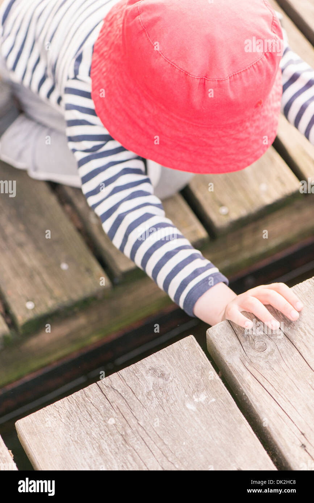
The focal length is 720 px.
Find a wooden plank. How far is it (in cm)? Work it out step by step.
Pixel: (146, 420)
Edges: (17, 430), (239, 414)
Size in the image = √((239 − 17)² + (430 − 414)²) = 223 px
Actual size ≈ 15.1 cm
Depth = focal length × actual size / size in the image = 720 × 15.1 / 223 = 48.8 cm
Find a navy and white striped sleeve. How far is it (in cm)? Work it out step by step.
Pixel: (132, 204)
Edges: (64, 95), (209, 307)
Size in the image = √((209 − 64)² + (307 − 95)²) = 257 px
Actual size ≈ 21.6 cm
Depth = focal length × actual size / size in the image = 720 × 21.6 / 257 = 60.5 cm
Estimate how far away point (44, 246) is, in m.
0.743
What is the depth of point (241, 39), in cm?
51.7
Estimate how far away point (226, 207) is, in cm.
76.9
